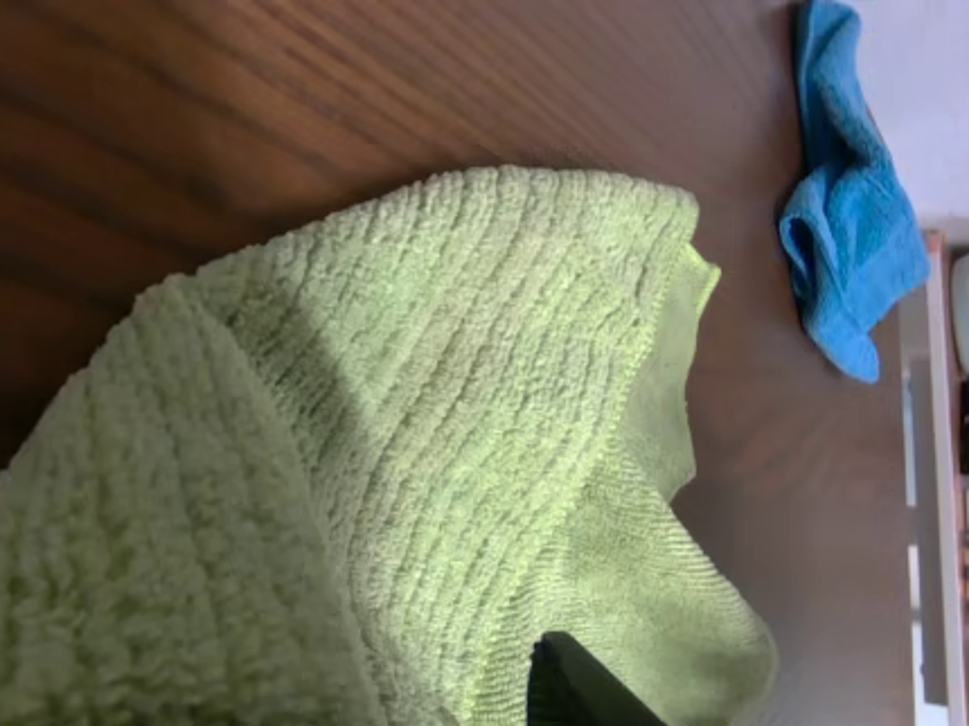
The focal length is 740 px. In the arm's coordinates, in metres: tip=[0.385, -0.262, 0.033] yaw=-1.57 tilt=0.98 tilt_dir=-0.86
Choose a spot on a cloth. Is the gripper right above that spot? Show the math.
Cloth: pixel (339, 483)
Spot straight below the gripper: (178, 622)
Gap right in the picture ≈ 0.028 m
Gap up in the picture ≈ 0.024 m
Picture right, in the arm's axes = (cos(yaw), sin(yaw)) = (cos(-1.57), sin(-1.57)) = (0.001, -1.000)
Picture up, in the arm's axes = (-sin(yaw), cos(yaw)) = (1.000, 0.001)
Move = gap right × picture right + gap up × picture up = 0.028 × (0.001, -1.000) + 0.024 × (1.000, 0.001) = (0.024, -0.028) m
Target = tip + move = (0.385, -0.262) + (0.024, -0.028) = (0.409, -0.290) m
Distance to move = √(0.024² + (-0.028)²) = 0.037 m
Lined up (within 0.02 m)? 0.037 ≥ 0.02, so no
